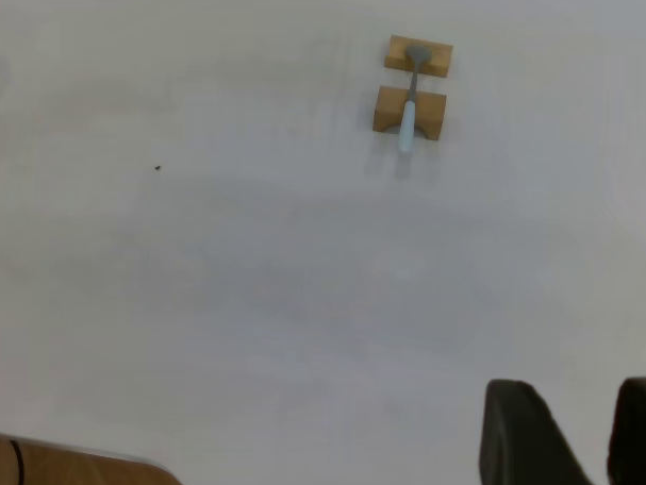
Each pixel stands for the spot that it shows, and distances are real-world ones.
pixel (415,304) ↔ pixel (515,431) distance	408 millimetres.
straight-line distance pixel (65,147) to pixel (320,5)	292 millimetres.
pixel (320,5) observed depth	672 millimetres.
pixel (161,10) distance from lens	666 millimetres.
